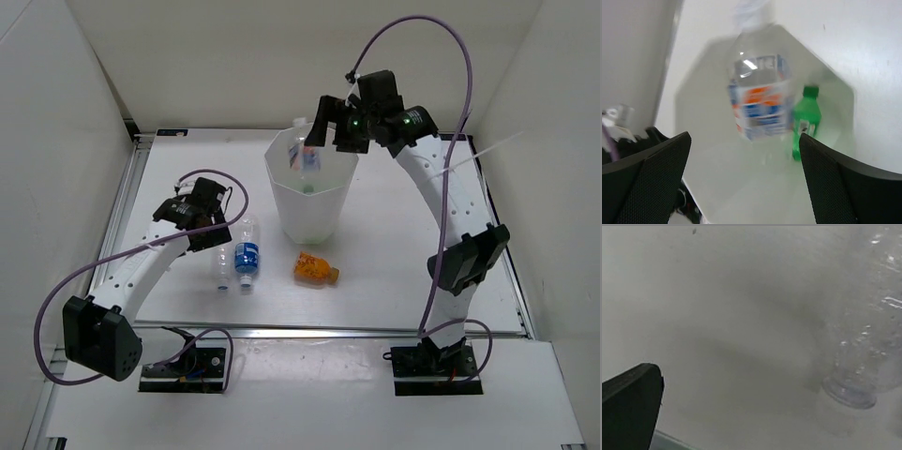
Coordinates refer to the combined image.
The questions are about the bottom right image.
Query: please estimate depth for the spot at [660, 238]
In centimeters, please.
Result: 27.7 cm
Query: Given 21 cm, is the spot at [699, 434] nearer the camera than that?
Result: No
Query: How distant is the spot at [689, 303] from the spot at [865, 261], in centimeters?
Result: 11.0 cm
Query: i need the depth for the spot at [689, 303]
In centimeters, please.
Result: 28.9 cm
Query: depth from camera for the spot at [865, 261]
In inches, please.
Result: 10.0 in
